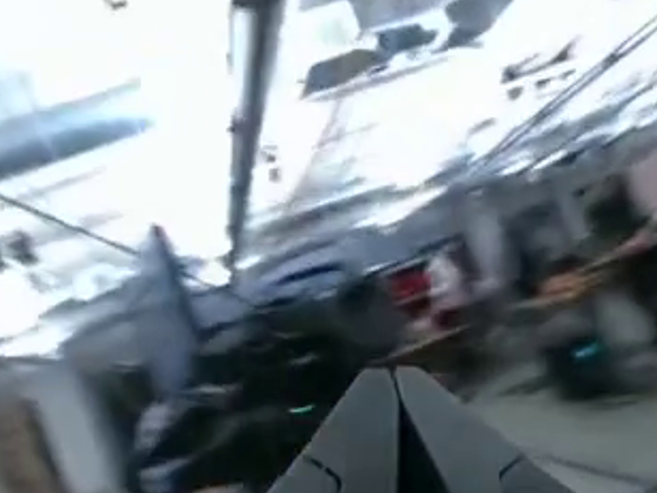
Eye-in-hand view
<question>How far into the scene is the point at (504,186), counting from the camera (cm)? Roughly is fine. Leave out the unit.</question>
<answer>488</answer>
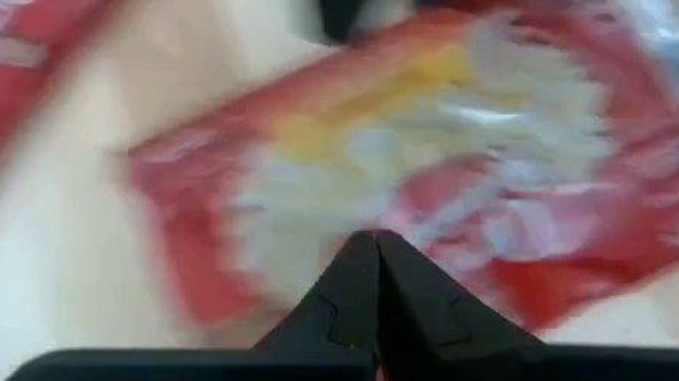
<question>How far into the scene is the point at (36,252), counting from the camera (cm)? Roughly is fine. Leave out the unit.</question>
<answer>15</answer>
